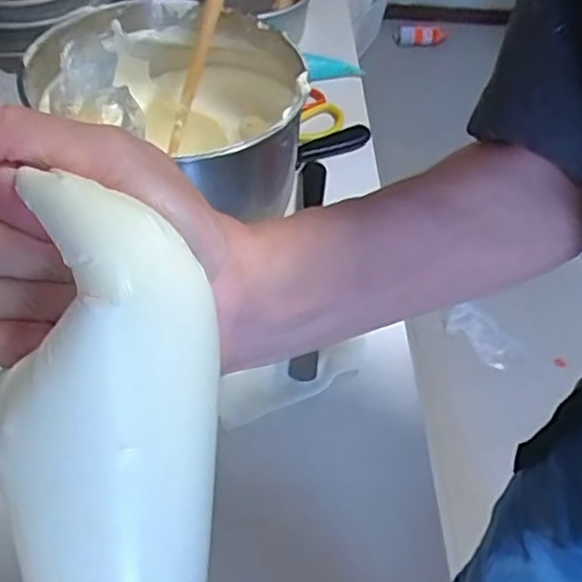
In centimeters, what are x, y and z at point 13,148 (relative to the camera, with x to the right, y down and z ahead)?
(-9.3, -4.7, 22.1)

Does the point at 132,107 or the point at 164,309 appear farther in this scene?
the point at 132,107

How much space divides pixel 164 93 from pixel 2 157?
1.637 ft

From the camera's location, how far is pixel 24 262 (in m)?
0.23

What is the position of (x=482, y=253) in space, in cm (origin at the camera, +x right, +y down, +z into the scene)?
(9.3, -1.8, 32.4)

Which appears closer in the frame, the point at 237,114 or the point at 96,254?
the point at 96,254

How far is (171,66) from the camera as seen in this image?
25.90 inches

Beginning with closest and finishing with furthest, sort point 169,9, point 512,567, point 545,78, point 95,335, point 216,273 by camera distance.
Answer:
point 95,335 < point 216,273 < point 545,78 < point 169,9 < point 512,567

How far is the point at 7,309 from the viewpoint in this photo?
0.23 meters

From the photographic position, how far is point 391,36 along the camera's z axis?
271.3cm

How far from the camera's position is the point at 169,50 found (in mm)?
641

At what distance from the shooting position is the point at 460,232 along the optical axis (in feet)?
1.03

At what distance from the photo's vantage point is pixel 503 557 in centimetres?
69.8

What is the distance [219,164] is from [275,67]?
19.0cm

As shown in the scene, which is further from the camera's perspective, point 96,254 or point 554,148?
point 554,148

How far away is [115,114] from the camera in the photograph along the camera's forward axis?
9.74 inches

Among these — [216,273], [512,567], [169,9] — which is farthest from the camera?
[512,567]

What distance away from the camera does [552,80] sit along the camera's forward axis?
29.9 centimetres

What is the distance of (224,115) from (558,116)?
1.316ft

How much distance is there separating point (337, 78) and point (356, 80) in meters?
0.03

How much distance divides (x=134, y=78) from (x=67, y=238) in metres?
0.49

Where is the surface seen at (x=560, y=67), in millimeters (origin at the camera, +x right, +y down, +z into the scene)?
(119, -98, 295)

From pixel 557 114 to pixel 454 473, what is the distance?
139.2 cm
